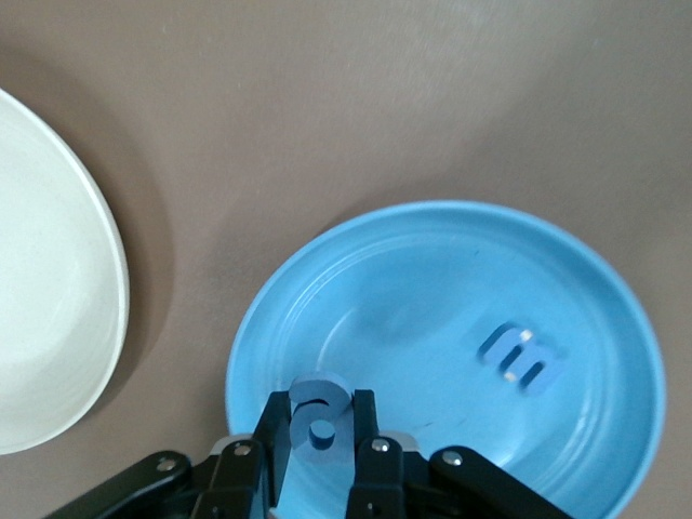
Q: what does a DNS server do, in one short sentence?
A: It translates domain names into IP addresses.
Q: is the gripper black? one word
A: Yes
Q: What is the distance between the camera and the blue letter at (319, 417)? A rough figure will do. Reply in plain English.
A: About 15 cm.
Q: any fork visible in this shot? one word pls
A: No
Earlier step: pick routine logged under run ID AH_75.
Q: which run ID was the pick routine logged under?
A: Run ID AH_75
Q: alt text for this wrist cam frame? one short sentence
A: A black robot gripper works over a tabletop with plates and small letter-shaped pieces.
